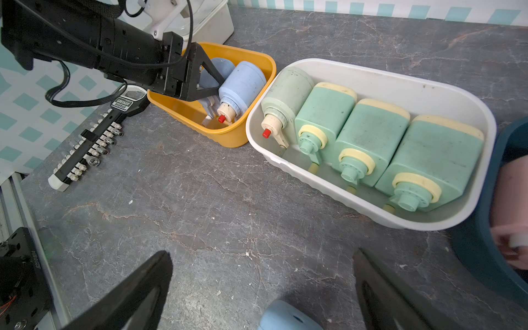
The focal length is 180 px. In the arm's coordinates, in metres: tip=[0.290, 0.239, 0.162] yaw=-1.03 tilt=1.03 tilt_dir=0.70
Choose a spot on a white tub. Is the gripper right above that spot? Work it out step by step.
White tub: at (424, 96)
Where the gripper would land: (292, 274)
Offset right in the picture: about 0.180 m
Offset up in the picture: about 0.174 m
Picture right, in the arm's axes = (cos(yaw), sin(yaw)) = (cos(-1.03), sin(-1.03)) = (0.515, -0.857)
Picture up, in the arm's axes = (-sin(yaw), cos(yaw)) = (0.857, 0.515)
Move = offset right * picture right + offset up * picture up = 0.180 * (0.515, -0.857) + 0.174 * (0.857, 0.515) = (0.242, -0.065) m
Goal = tip + move = (0.290, 0.239) + (0.242, -0.065) = (0.532, 0.174) m
Length of the move = sqrt(0.242^2 + (-0.065)^2) = 0.251 m
Lined up (within 0.02 m)? 0.251 >= 0.02, so no
